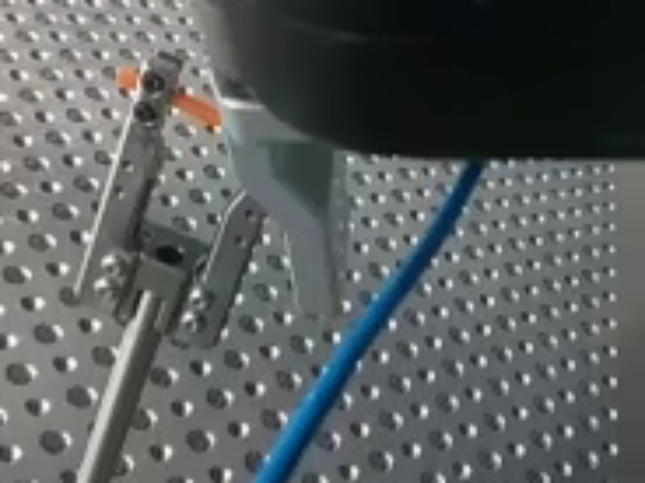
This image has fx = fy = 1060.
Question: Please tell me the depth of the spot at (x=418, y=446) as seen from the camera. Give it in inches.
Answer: 15.1in

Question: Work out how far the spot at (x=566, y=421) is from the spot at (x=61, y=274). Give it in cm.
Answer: 20.0cm

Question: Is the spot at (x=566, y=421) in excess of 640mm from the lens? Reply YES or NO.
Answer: NO

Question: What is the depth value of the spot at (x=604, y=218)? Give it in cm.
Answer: 54.5cm

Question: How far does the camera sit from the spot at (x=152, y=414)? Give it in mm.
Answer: 358mm

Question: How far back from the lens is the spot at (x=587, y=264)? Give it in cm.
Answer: 50.6cm

